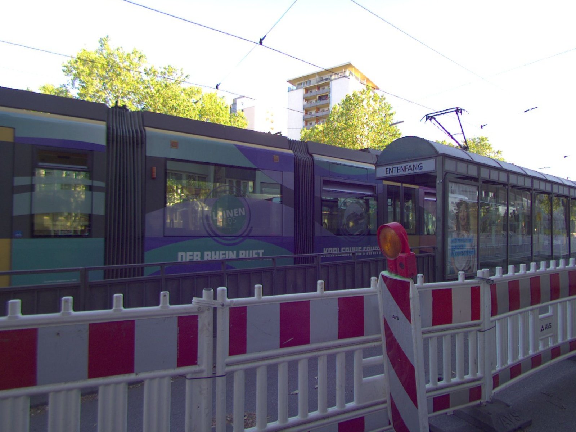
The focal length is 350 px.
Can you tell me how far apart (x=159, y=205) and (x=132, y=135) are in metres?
1.12

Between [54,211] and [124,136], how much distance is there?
1458 mm

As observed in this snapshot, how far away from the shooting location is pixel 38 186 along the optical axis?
498 centimetres

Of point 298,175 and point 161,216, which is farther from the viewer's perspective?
point 298,175

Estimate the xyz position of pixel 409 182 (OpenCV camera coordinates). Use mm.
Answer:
(3084, -822, 8988)

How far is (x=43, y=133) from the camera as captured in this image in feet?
16.5

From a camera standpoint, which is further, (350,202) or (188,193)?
(350,202)

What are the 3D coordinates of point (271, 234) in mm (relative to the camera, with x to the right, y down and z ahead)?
(-317, 346, 7049)

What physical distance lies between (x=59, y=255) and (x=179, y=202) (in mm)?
1855

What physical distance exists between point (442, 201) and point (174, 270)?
4991 mm

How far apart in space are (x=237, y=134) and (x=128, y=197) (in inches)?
92.5

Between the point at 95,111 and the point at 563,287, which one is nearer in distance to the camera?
the point at 563,287

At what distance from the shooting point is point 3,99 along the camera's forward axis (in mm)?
4976

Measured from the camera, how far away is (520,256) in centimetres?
331

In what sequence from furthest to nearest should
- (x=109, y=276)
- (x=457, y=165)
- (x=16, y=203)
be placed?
(x=457, y=165), (x=109, y=276), (x=16, y=203)

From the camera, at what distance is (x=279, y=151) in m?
7.34

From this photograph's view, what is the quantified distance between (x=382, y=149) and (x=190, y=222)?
4.36m

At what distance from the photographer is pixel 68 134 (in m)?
5.20

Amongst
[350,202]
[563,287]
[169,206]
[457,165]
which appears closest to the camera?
[563,287]

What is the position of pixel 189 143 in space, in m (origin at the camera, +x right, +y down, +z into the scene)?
(-1.69, -1.21, 6.14)

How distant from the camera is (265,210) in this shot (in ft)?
23.0

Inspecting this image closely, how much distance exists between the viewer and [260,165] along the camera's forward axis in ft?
22.8

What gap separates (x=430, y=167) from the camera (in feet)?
22.5
